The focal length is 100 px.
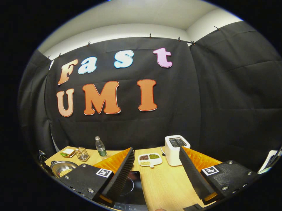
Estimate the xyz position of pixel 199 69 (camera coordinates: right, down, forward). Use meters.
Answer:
(0.619, -0.449, 0.799)

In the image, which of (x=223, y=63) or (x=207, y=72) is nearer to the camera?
(x=223, y=63)

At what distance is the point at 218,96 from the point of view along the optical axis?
1.983 feet

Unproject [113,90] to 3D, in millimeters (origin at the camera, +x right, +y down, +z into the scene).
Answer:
(-247, -151, 804)

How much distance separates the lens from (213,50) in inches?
21.54

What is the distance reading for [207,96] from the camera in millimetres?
743

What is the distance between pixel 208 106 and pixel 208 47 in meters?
0.728

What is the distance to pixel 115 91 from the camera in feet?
2.645

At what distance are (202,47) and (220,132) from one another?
40.76 inches

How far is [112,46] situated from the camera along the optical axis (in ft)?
2.704

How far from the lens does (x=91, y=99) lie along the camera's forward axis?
0.789 metres

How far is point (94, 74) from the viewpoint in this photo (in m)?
0.800

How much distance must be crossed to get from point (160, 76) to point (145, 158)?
2.653 feet

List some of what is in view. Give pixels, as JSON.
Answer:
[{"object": "cooktop", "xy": [130, 187]}, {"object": "pot", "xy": [62, 168]}]

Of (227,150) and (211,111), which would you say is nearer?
(227,150)

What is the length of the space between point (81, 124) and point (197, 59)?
147.4 cm

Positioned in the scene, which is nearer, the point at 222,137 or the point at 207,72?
the point at 222,137

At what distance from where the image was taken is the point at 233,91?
45.0 centimetres
